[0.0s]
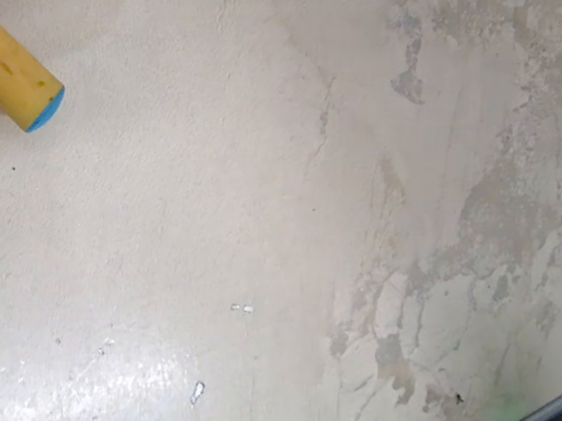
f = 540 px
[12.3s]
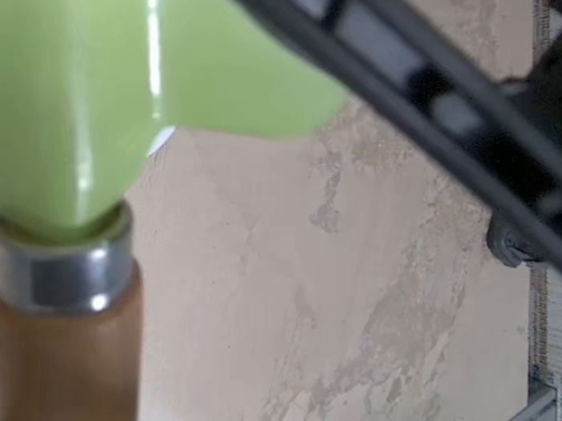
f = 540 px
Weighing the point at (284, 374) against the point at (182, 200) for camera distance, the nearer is the point at (182, 200).
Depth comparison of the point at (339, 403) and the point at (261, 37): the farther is the point at (339, 403).
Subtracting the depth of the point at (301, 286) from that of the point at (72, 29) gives -354 mm.
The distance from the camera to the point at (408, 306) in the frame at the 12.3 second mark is 498 mm.
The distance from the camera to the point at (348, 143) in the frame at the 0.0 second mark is 365 mm.
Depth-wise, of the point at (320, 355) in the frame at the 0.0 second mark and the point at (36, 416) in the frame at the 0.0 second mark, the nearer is the point at (36, 416) in the frame at the 0.0 second mark.
